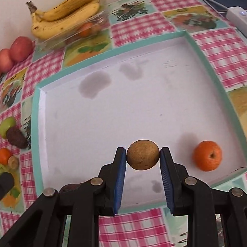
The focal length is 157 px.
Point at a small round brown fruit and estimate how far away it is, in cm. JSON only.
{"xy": [143, 154], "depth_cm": 11.0}
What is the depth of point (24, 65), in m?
0.350
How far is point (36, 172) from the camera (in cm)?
18.7
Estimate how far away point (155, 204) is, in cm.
16.1
